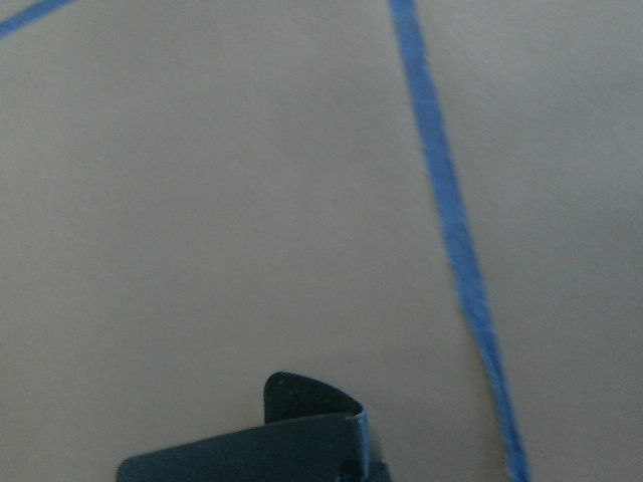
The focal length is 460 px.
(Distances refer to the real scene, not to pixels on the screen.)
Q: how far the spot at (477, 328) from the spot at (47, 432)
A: 21.3 centimetres
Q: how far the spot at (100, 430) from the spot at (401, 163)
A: 18.5 centimetres
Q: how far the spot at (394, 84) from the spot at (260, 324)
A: 11.2 centimetres
